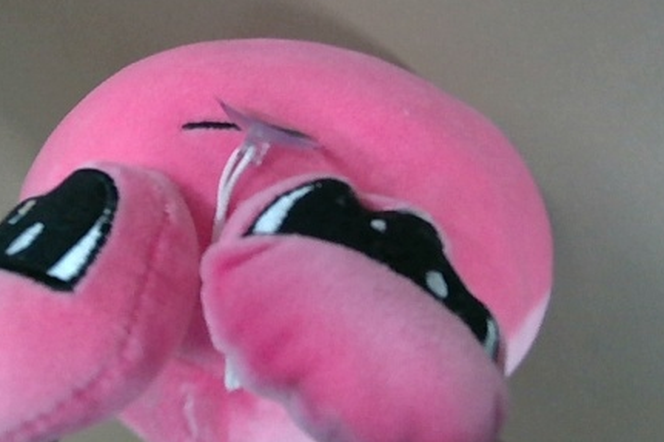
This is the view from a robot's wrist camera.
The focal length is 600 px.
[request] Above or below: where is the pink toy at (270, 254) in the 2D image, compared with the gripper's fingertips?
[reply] The pink toy at (270, 254) appears above the gripper's fingertips in the 2D image.
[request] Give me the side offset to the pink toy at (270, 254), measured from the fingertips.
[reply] The lateral shift required before the jaws line up with the pink toy at (270, 254) is 0.5 in right.
